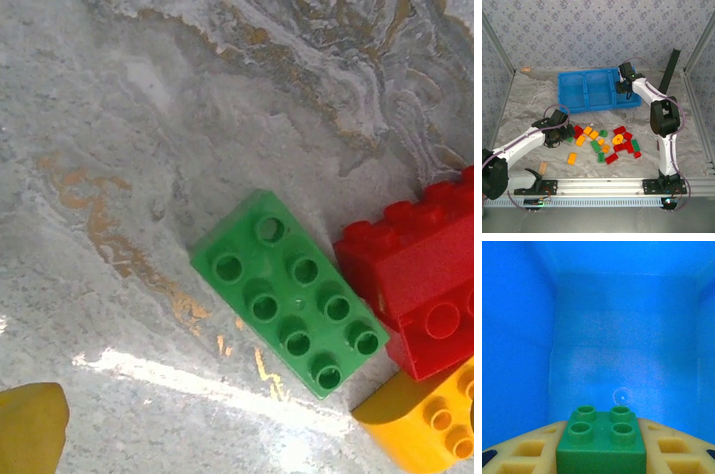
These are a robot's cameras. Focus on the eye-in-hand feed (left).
fingers-to-red brick seen at (465, 266) vertical offset, tool frame - 16 millimeters up
the red brick seen at (465, 266) horizontal side vs hand - Right
jaw tips to the red brick seen at (465, 266) forward along the approach axis - 39 millimeters
tool-frame planar TCP move to the flat green brick seen at (288, 292) - 6 millimeters to the right, then 7 millimeters up
TCP advance needed to reach the flat green brick seen at (288, 292) - 38 millimeters
